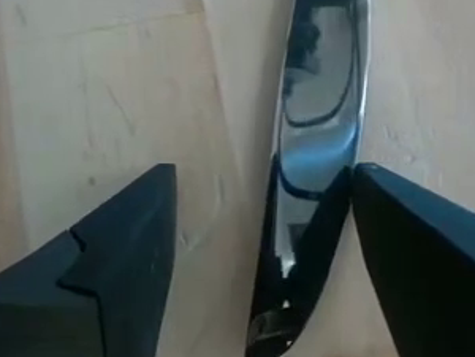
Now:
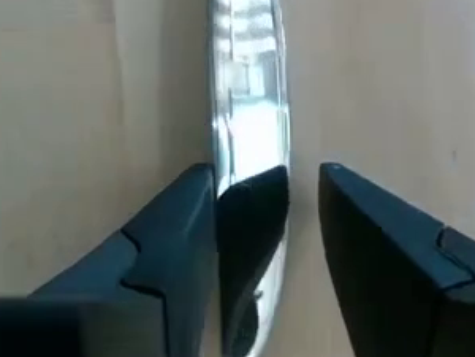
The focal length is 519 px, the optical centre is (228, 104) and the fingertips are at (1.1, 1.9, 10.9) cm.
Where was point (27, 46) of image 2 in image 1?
[122, 42]
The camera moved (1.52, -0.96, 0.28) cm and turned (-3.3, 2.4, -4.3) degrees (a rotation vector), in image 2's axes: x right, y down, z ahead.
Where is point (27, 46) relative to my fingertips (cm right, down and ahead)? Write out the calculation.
Match in image 1: (122, 42)
Lens distortion: small
Corrected for the turn = (122, 42) rotated by (3.3, -2.4, 4.3) degrees = (104, 2)
Shift in x = 104 − 27 = 77 px
Pixels from centre = 104 − 228 = -124 px
Depth = (focal length × move right − pixels from centre × move ahead) / shift = (519 × 1.52 − (-124) × 0.28) / 77 = (788.88 − (-34.72)) / 77 = 823.6 / 77 = 10.7 cm
Right of the camera = (x − centre x) × depth / focal length = (27 − 228) × 10.7 / 519 = -4.1 cm
Down from the camera = (y − centre y) × depth / focal length = (46 − 104) × 10.7 / 519 = -1.2 cm
Offset = (right, down, depth) − fingertips = (-4.1, -1.2, 10.7) − (1.1, 1.9, 10.9) = (-5.2, -3.1, -0.2) cm
Between the fingers? no
